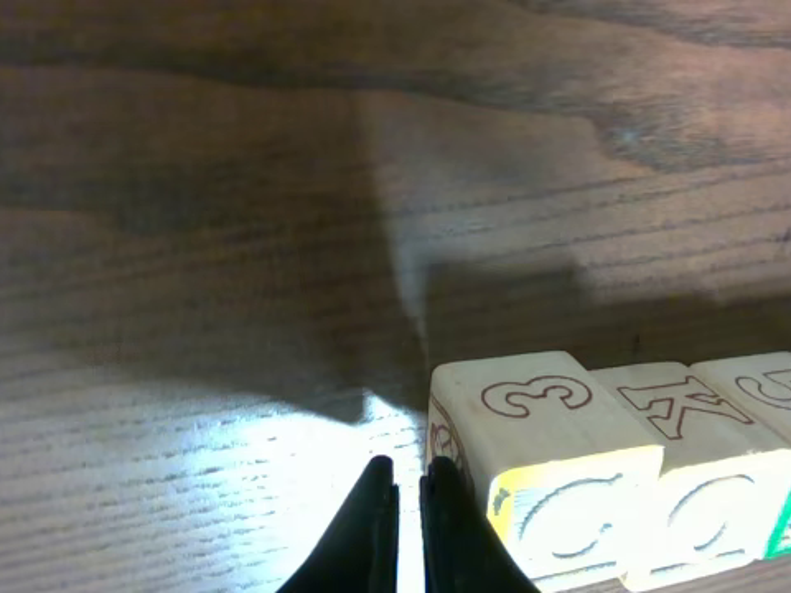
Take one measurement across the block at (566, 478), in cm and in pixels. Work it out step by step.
True span ≈ 4.3 cm
Endpoints: (468, 361), (629, 553)
Apparent span = sqrt((629 - 468)^2 + (553 - 361)^2) = 251 px
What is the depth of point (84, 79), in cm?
7.1
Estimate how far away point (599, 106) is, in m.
0.09
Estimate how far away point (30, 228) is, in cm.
7.6
